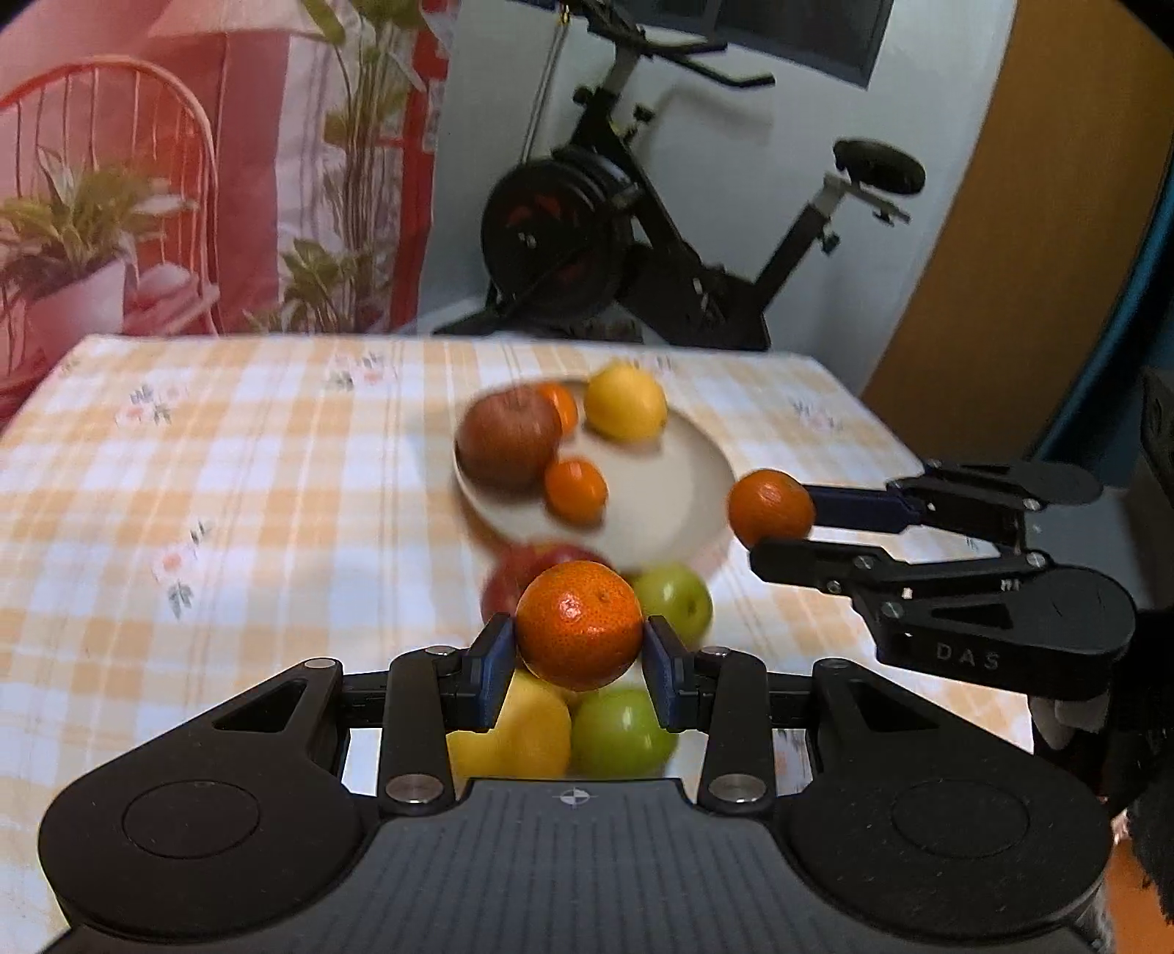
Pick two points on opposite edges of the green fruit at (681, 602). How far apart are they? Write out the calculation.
True size ≈ 4.4 cm
Edges: (642, 573), (709, 623)
Apparent size = √((709 - 642)² + (623 - 573)²) = 84 px
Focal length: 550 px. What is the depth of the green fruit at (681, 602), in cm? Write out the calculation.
Depth = focal length × true size / apparent size = 550 × 4.4 / 84 = 28.8 cm
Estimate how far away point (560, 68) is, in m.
1.312
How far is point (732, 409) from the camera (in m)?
0.509
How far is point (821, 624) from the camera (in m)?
0.327
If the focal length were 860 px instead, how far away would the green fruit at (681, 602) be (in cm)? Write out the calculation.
Depth = focal length × true size / apparent size = 860 × 4.4 / 84 = 45.0 cm
